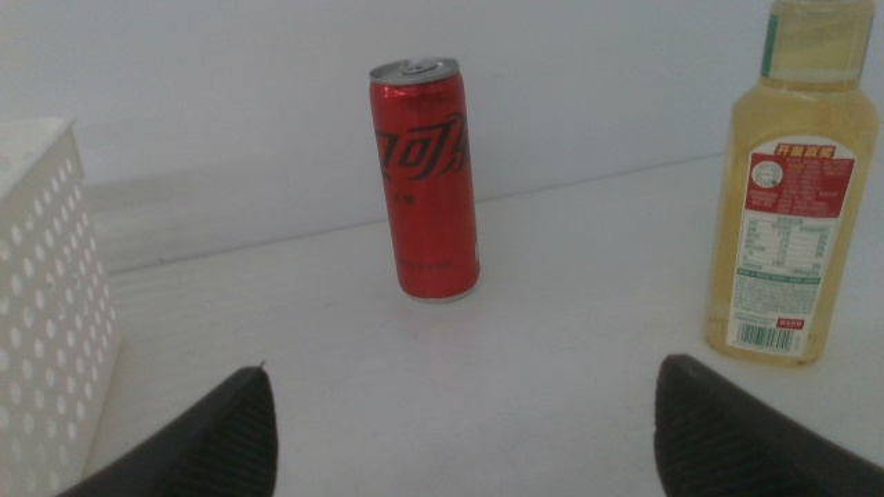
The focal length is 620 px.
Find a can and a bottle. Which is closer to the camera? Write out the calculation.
Can: pixel (426, 181), depth ≈ 36.3 cm
Bottle: pixel (790, 193), depth ≈ 28.7 cm
Depths: 28.7 < 36.3
Answer: bottle
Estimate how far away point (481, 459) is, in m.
0.29
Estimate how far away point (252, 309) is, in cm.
42.9
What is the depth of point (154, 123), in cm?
45.8
